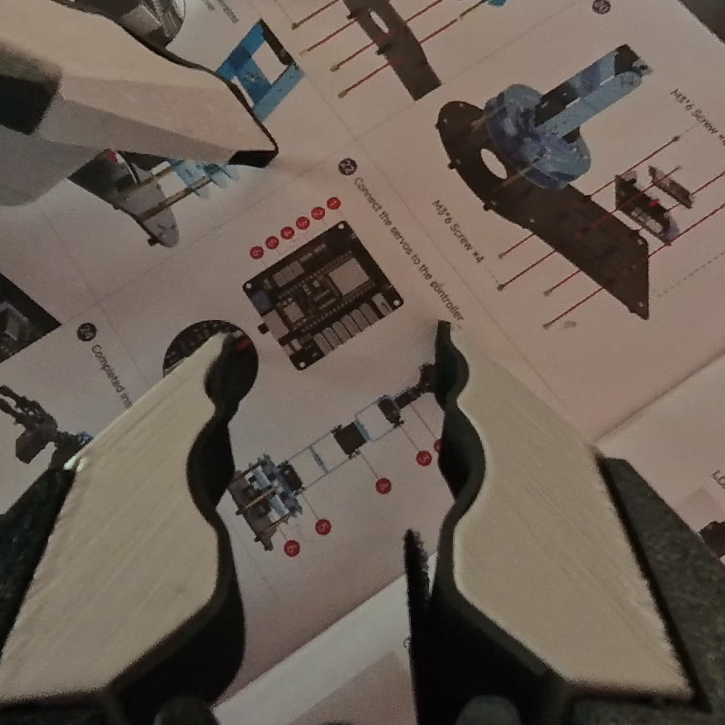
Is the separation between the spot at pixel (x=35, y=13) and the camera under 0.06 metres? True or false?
False.
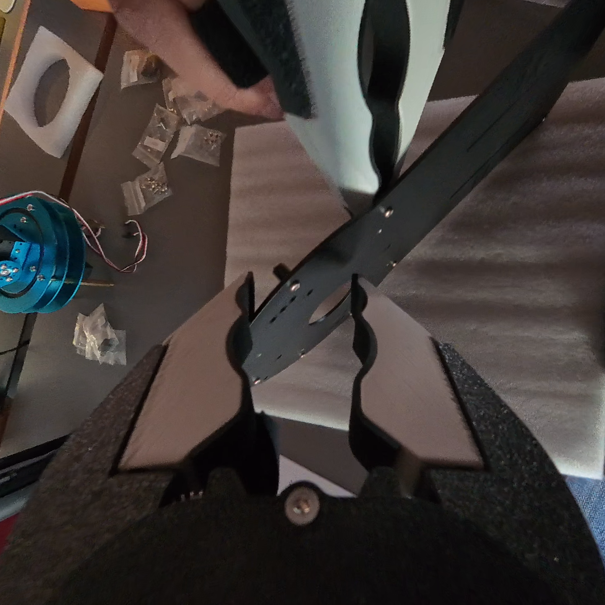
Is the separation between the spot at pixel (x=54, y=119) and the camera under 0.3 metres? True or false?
False.
